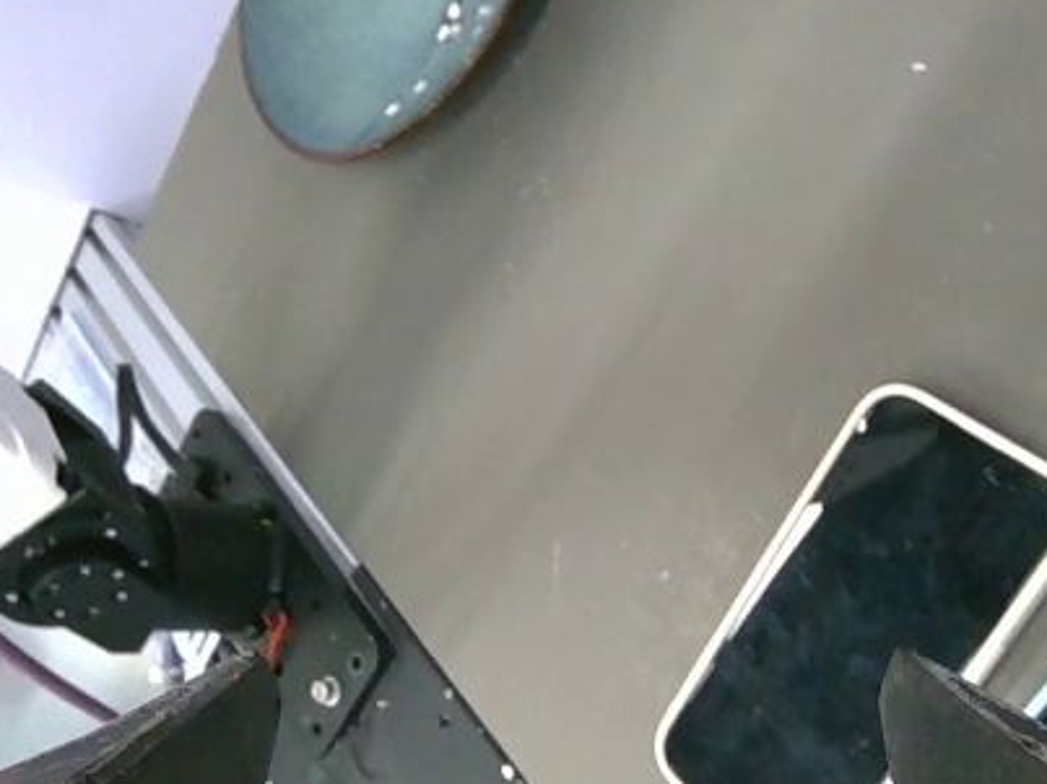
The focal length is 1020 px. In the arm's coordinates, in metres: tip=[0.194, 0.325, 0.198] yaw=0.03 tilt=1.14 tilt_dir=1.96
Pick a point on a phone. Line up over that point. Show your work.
Phone: at (931, 530)
Where the gripper would land: (969, 687)
Offset right in the image ≈ -0.005 m
Offset up in the image ≈ 0.045 m
Image right, in the arm's axes = (cos(yaw), sin(yaw)) = (cos(0.03), sin(0.03)) = (1.000, 0.030)
Image up, in the arm's axes = (-sin(yaw), cos(yaw)) = (-0.030, 1.000)
Move = offset right × image right + offset up × image up = -0.005 × (1.000, 0.030) + 0.045 × (-0.030, 1.000) = (-0.006, 0.045) m
Goal = tip + move = (0.194, 0.325) + (-0.006, 0.045) = (0.188, 0.370) m
Distance to move = √((-0.006)² + 0.045²) = 0.045 m
Already lined up (within 0.02 m)? 0.045 ≥ 0.02, so no
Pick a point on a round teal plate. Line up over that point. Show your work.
Round teal plate: at (372, 6)
Where the gripper would land: (969, 687)
Offset right in the image ≈ -0.254 m
Offset up in the image ≈ 0.316 m
Image right, in the arm's axes = (cos(yaw), sin(yaw)) = (cos(0.03), sin(0.03)) = (1.000, 0.030)
Image up, in the arm's axes = (-sin(yaw), cos(yaw)) = (-0.030, 1.000)
Move = offset right × image right + offset up × image up = -0.254 × (1.000, 0.030) + 0.316 × (-0.030, 1.000) = (-0.263, 0.308) m
Goal = tip + move = (0.194, 0.325) + (-0.263, 0.308) = (-0.069, 0.633) m
Distance to move = √((-0.263)² + 0.308²) = 0.405 m
Already lined up (within 0.02 m)? 0.405 ≥ 0.02, so no
